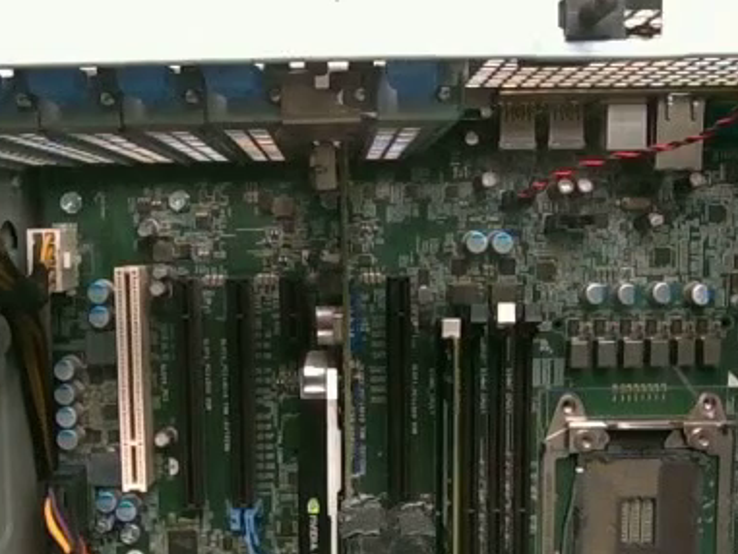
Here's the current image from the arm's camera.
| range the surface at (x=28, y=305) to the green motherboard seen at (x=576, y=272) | 0.199m |
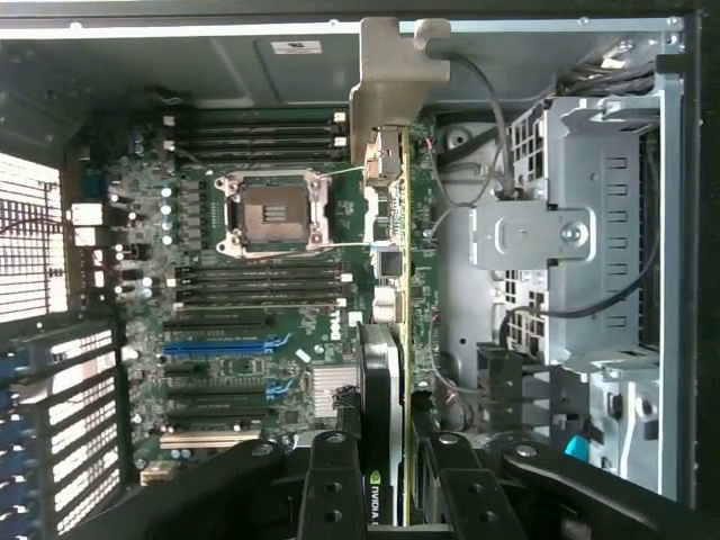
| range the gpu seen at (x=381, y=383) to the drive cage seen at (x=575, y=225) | 0.245m |
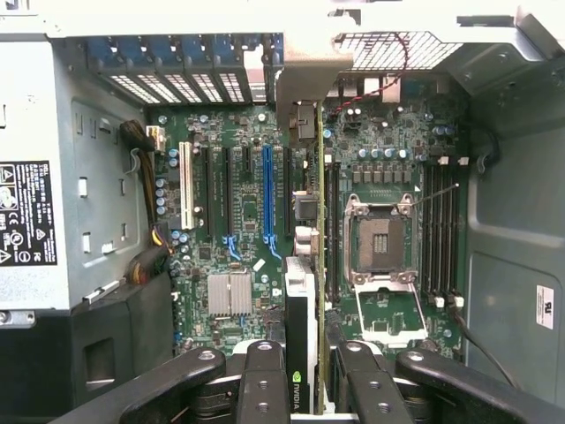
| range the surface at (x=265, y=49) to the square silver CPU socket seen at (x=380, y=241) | 0.218m |
